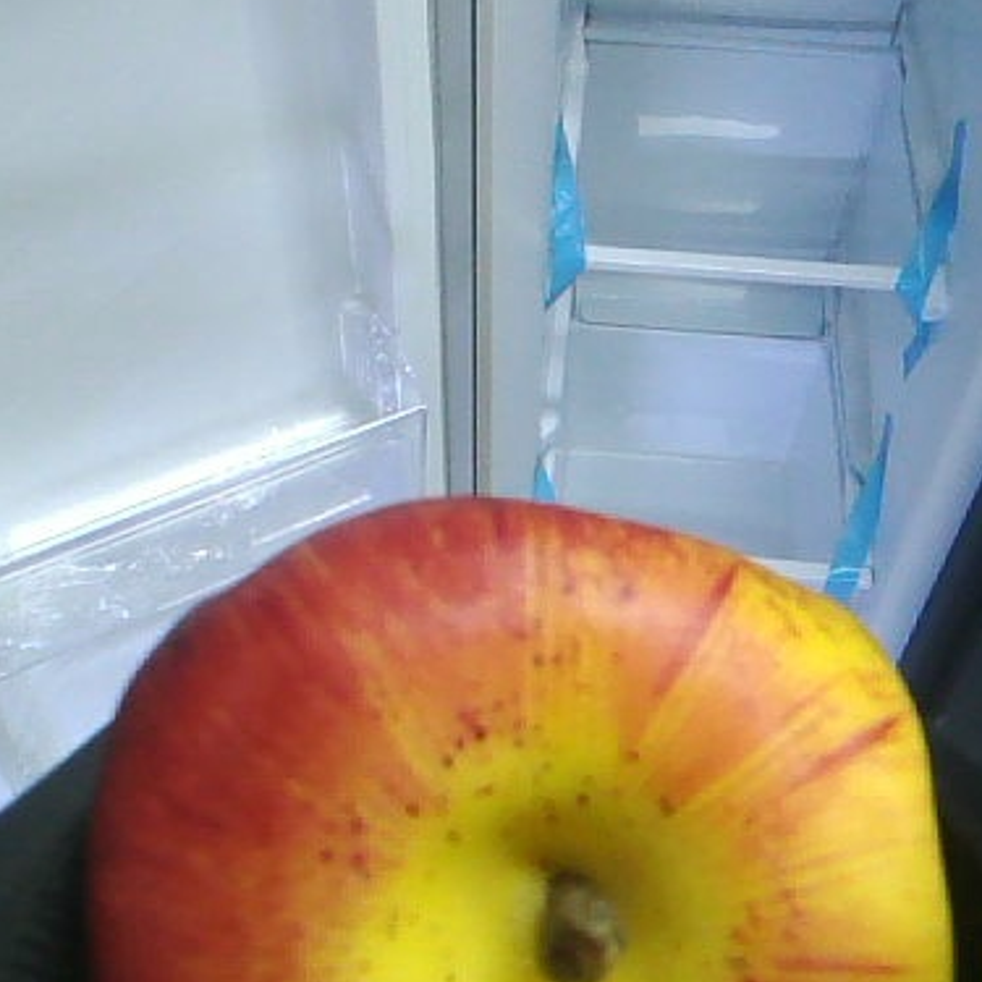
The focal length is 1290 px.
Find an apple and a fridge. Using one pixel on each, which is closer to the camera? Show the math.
Apple: at (514, 818), depth ≈ 9.0 cm
Fridge: at (153, 236), depth ≈ 62.1 cm
Compare the depths: 9.0 < 62.1
Closer: apple
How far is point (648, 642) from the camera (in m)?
0.09
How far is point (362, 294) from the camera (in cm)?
70.7
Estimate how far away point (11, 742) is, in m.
0.81
